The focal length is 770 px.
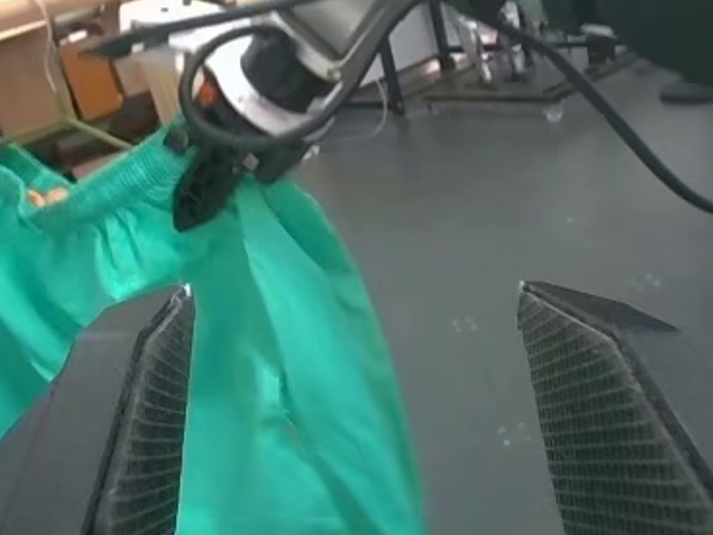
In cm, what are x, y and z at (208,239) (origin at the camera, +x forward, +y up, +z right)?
(39.8, 1.5, -7.8)

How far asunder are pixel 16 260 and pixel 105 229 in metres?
0.056

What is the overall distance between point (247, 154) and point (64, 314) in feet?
0.480

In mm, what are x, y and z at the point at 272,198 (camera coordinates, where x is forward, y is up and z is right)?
(393, 36, -44)

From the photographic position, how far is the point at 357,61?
0.340 meters

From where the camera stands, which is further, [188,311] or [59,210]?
[59,210]

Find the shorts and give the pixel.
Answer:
(258, 413)

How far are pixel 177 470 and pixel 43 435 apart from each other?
24 millimetres

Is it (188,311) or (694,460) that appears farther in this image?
(188,311)

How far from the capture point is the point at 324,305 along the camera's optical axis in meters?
0.404

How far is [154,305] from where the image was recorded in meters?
0.091

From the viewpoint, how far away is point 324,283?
408 mm

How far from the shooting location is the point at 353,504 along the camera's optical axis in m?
0.398

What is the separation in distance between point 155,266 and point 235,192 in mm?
64

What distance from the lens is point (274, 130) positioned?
35.7 cm

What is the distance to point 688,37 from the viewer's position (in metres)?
0.245

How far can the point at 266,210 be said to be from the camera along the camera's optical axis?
39.3 cm
